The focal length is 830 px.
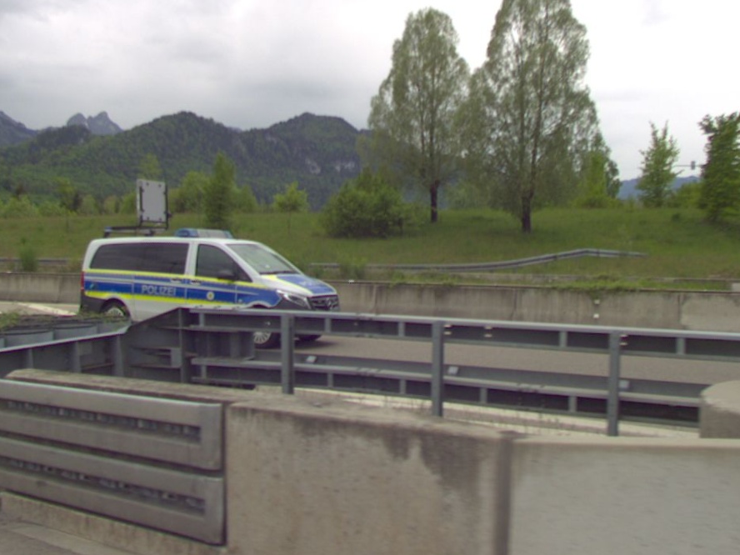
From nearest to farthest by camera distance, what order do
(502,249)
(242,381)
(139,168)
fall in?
(242,381), (502,249), (139,168)

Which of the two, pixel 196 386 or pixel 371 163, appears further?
pixel 371 163

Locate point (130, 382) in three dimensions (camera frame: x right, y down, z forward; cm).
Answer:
(-227, 97, 775)

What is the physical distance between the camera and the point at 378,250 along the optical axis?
45372 mm

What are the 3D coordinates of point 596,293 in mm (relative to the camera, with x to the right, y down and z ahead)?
(5012, 350, 18901)

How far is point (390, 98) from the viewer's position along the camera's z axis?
5166 cm

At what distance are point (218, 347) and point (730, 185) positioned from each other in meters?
44.7

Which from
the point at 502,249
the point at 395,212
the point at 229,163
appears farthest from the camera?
the point at 229,163

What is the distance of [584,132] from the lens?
44.4 meters

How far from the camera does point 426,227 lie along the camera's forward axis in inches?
2051

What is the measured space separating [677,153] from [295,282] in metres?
48.7

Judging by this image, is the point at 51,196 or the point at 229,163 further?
the point at 51,196

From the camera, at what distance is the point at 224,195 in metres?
51.7

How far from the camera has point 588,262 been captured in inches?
1582

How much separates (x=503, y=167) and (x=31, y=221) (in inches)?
1758

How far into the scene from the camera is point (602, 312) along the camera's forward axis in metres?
18.8

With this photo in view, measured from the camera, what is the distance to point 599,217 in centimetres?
5272

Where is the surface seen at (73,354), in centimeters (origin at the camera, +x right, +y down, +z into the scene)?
(-258, 65, 713)

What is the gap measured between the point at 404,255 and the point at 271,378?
3700 centimetres

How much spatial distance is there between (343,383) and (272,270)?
7858mm

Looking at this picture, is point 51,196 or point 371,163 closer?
point 371,163

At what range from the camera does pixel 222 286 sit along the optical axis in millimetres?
14292

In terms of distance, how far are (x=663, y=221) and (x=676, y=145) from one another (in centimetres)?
1031
